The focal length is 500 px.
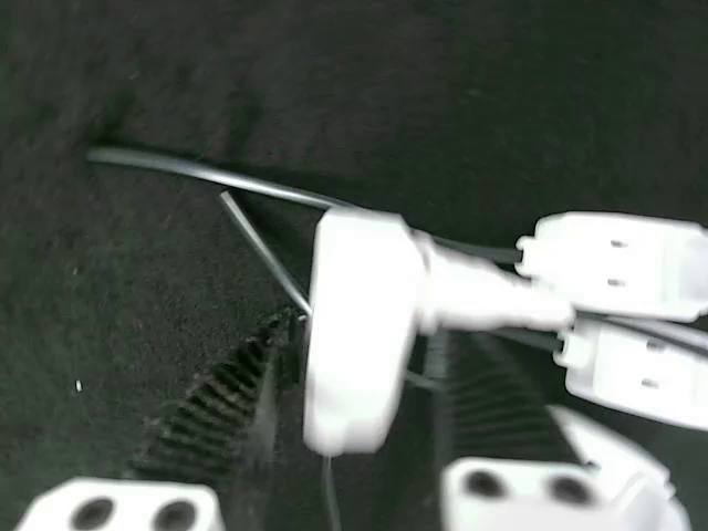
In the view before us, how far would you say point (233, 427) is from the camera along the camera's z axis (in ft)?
0.30

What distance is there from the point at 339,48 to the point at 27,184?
0.10 m

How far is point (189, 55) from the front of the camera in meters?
0.14

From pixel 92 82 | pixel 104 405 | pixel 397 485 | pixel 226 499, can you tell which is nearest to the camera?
pixel 226 499

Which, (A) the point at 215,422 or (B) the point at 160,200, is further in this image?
(B) the point at 160,200

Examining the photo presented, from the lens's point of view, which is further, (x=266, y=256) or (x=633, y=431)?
(x=633, y=431)

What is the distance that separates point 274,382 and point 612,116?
0.457 ft

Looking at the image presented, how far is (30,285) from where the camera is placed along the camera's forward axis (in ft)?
0.48

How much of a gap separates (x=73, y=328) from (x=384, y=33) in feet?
0.42

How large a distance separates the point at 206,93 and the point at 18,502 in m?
0.14

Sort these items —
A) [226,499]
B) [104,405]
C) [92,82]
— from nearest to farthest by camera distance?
[226,499], [92,82], [104,405]

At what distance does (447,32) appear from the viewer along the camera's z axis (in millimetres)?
153

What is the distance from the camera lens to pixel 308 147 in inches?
6.03

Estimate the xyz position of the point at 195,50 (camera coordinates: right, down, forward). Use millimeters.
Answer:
(-42, -58, 140)

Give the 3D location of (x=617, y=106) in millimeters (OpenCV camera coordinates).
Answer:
(89, -50, 167)

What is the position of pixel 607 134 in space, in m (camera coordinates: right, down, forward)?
(0.087, -0.041, 0.168)

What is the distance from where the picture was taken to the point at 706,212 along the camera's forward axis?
180 mm

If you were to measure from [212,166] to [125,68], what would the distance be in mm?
34

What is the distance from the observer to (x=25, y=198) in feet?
0.46

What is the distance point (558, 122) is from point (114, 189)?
139 mm

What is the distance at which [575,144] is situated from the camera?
16.7 centimetres

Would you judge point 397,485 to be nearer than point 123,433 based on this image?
No

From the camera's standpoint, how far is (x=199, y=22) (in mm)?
139
